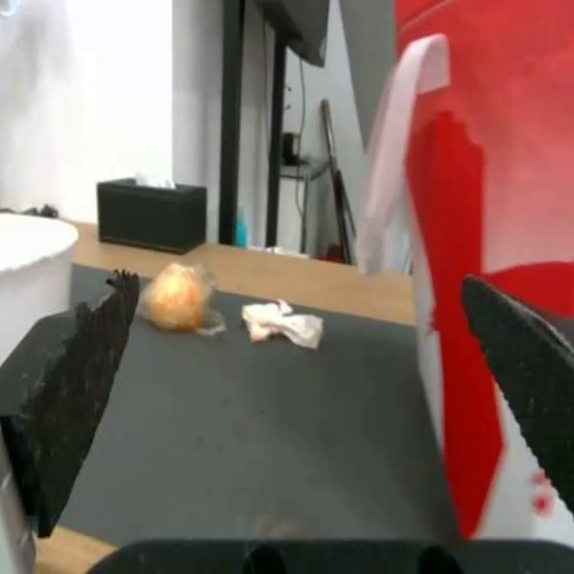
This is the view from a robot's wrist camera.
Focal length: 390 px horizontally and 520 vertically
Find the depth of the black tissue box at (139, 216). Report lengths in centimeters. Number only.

80.8

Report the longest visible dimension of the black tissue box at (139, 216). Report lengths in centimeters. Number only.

22.7

